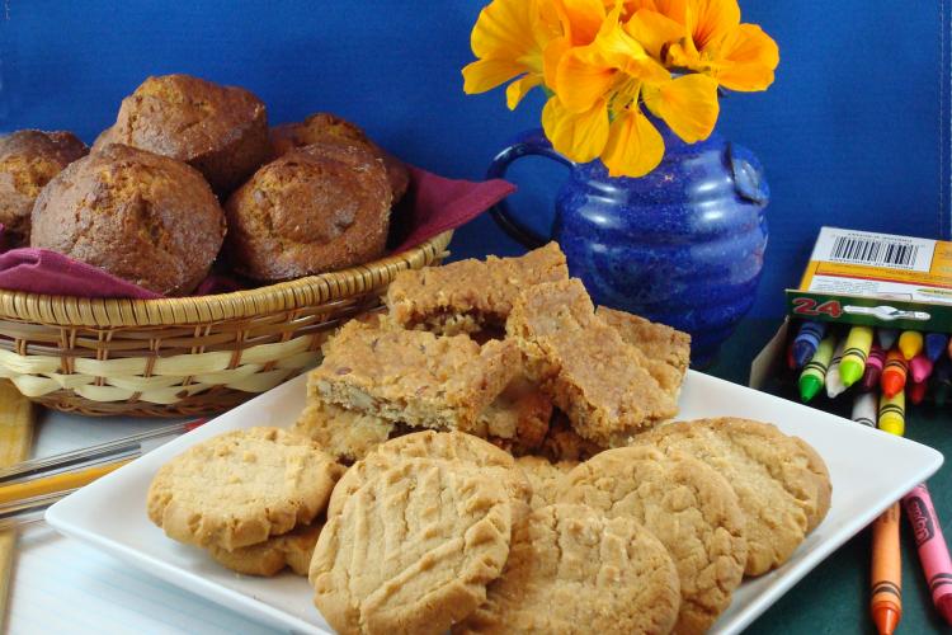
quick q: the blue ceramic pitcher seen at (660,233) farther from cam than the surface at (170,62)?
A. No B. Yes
A.
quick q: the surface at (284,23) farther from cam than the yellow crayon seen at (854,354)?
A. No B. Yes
B.
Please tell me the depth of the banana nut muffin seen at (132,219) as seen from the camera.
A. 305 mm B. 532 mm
B.
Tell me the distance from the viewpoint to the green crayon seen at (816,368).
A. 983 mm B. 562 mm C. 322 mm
B.
